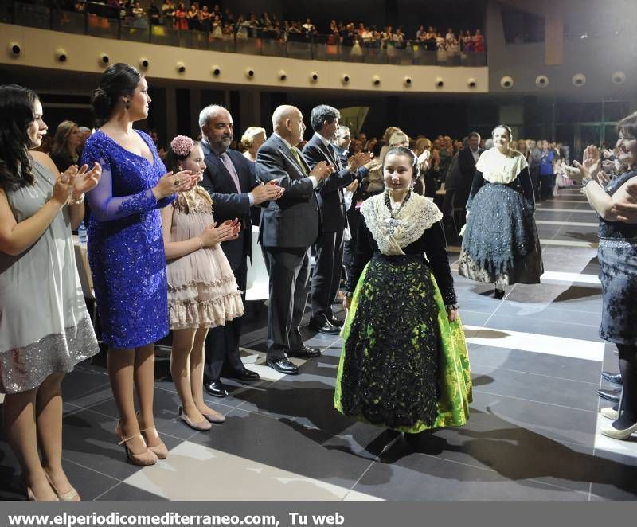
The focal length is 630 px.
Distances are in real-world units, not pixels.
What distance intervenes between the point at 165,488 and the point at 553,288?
14.6 feet

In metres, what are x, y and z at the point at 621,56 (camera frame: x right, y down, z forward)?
(8.77, -5.98, 18.31)

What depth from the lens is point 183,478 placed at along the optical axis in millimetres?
2543

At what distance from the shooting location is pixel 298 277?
13.0ft

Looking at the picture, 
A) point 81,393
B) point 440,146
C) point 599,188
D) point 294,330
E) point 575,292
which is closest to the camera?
point 599,188

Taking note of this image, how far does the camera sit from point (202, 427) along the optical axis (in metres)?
2.98

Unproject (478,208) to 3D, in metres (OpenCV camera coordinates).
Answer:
(1.35, -0.47, 5.35)

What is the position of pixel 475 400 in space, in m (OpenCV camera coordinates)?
(0.83, 0.73, 3.35)

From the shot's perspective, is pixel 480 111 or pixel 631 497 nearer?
pixel 631 497

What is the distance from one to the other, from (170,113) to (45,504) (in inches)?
639

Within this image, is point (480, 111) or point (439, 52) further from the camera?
point (480, 111)

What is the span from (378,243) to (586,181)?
1041 mm

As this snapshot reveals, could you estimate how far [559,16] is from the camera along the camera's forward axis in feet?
61.9

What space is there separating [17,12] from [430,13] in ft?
48.4

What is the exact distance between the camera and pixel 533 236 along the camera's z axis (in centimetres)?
520

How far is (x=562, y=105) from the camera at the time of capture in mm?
21547

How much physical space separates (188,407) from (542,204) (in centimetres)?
1206

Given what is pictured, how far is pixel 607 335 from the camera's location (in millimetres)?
2885

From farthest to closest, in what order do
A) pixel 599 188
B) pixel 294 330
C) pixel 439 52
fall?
pixel 439 52 > pixel 294 330 > pixel 599 188

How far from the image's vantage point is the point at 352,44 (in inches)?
690

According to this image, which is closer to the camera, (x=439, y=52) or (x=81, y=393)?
(x=81, y=393)

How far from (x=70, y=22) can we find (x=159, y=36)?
218cm

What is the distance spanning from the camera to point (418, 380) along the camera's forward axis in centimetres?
261
